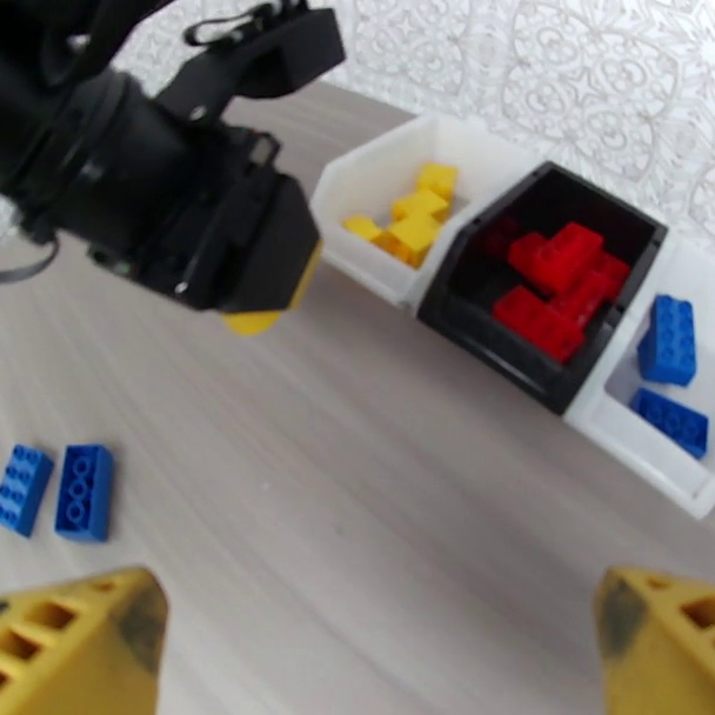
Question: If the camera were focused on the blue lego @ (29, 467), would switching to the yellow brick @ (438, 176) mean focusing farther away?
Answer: Yes

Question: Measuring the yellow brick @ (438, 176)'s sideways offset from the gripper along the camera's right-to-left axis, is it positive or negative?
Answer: Negative

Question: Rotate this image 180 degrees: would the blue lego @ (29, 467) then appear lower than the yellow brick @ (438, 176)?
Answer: No

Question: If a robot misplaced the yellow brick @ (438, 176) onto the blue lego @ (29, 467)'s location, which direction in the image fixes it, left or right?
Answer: Right

